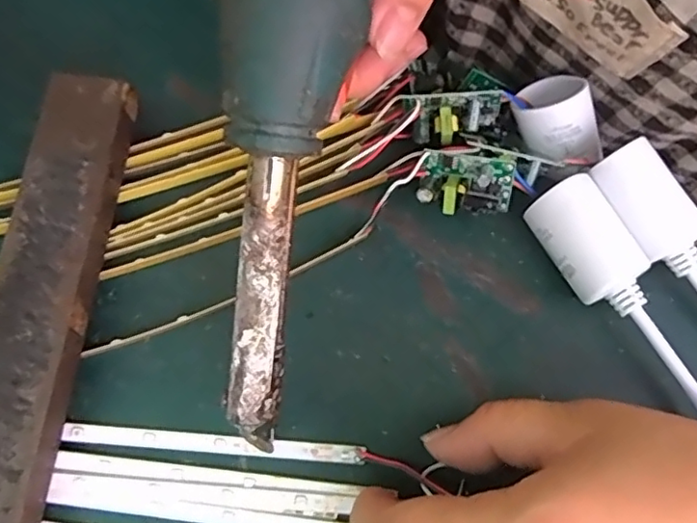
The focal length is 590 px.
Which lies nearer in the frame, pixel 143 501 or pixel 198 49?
pixel 143 501

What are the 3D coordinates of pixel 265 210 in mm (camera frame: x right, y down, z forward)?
(-23, -14, 165)

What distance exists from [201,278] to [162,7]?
0.13 metres

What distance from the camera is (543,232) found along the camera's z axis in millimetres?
219

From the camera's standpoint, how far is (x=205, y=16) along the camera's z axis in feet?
0.89

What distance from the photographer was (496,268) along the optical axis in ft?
0.76

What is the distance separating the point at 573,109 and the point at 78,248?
19.0cm

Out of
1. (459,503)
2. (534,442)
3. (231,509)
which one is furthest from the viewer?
(231,509)

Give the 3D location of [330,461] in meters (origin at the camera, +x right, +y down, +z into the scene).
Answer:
(-0.006, 0.070, 0.207)

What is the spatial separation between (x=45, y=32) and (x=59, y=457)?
0.19 meters

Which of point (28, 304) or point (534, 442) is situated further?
point (28, 304)

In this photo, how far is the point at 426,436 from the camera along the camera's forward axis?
0.648 ft

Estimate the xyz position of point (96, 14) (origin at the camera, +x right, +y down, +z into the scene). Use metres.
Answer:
(-0.114, -0.112, 0.281)

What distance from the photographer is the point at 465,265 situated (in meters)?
0.23

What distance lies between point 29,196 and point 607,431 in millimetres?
206

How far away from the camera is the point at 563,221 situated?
0.697 ft

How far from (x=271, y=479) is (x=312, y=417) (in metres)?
0.03

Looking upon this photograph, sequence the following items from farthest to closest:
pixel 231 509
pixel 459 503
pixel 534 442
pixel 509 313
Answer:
1. pixel 509 313
2. pixel 231 509
3. pixel 534 442
4. pixel 459 503

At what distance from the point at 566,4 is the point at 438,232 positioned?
92 millimetres

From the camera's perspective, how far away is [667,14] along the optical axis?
17.3 centimetres

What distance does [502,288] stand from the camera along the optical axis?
0.746 feet

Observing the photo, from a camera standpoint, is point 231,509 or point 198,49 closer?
point 231,509

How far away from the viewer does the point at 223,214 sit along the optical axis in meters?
0.23
